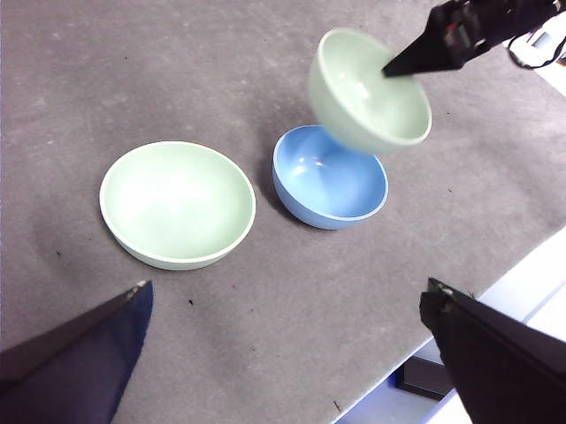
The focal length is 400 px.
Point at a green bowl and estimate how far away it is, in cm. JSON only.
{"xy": [178, 202], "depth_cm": 41.8}
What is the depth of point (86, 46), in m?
0.526
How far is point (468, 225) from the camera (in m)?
0.547
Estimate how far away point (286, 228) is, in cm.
45.6
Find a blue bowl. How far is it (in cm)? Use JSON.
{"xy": [331, 185], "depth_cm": 49.9}
